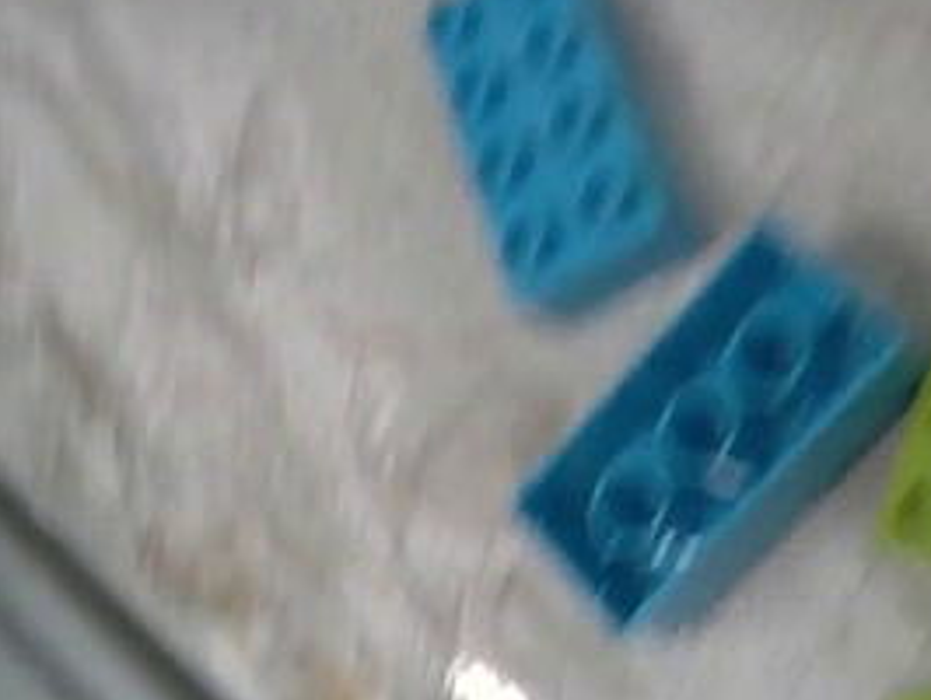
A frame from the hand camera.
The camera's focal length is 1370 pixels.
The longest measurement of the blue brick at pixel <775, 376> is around 6.2 cm.
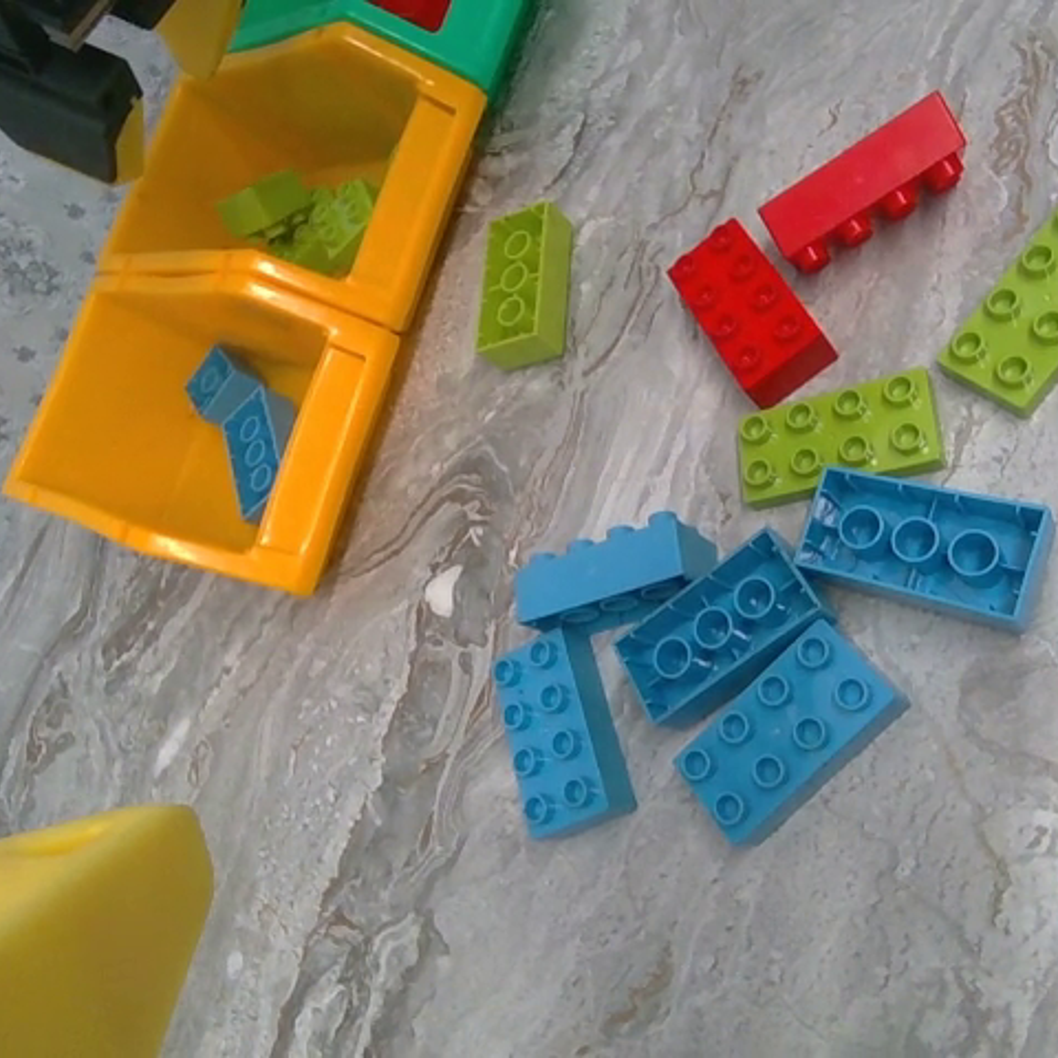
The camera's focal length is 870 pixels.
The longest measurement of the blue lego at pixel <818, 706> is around 6.2 cm.
